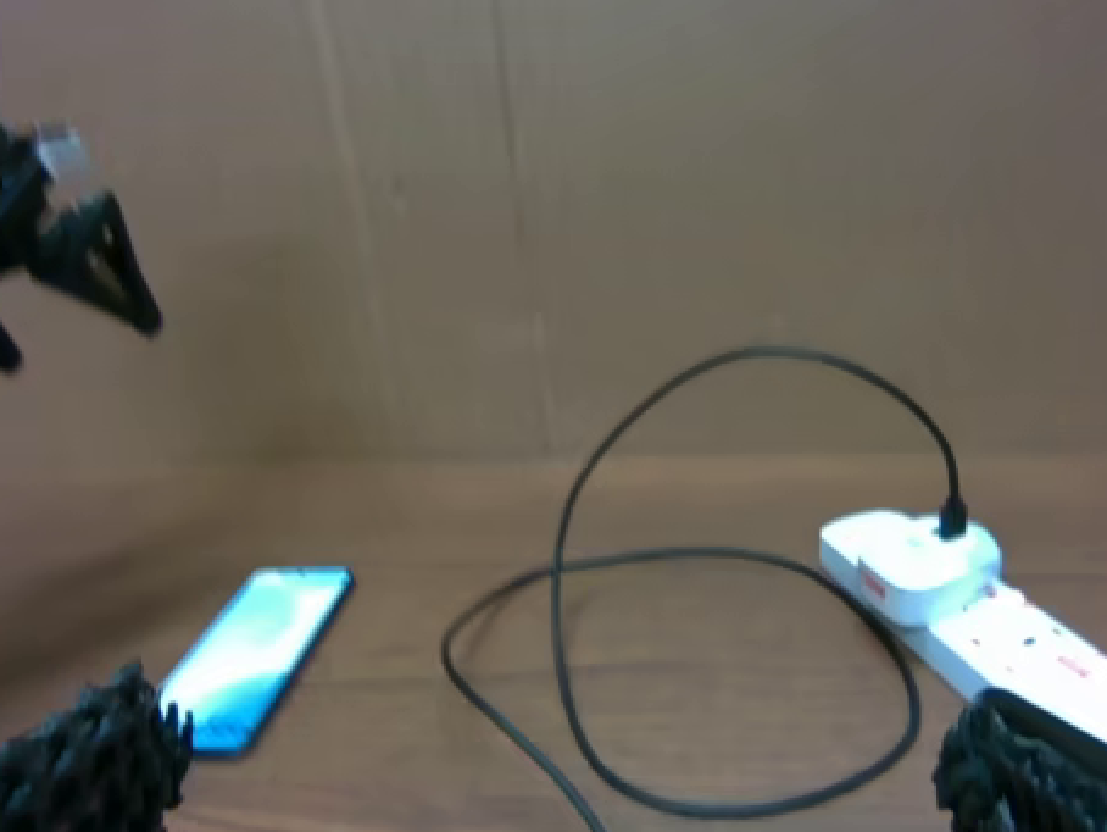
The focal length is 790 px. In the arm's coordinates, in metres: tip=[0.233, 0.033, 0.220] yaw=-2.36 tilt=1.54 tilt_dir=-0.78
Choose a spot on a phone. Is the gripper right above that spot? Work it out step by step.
Phone: pixel (232, 674)
Going straight down, the gripper lands: below the image
Gap right in the image: about -0.233 m
Gap up in the image: about 0.279 m
Image right, in the arm's axes = (cos(yaw), sin(yaw)) = (cos(-2.36), sin(-2.36)) = (-0.710, -0.704)
Image up, in the arm's axes = (-sin(yaw), cos(yaw)) = (0.704, -0.710)
Move = gap right * image right + gap up * image up = -0.233 * (-0.710, -0.704) + 0.279 * (0.704, -0.710) = (0.362, -0.034) m
Goal = tip + move = (0.233, 0.033) + (0.362, -0.034) = (0.595, -0.001) m
Distance to move = sqrt(0.362^2 + (-0.034)^2) = 0.364 m
Lined up (within 0.02 m)? 0.364 >= 0.02, so no
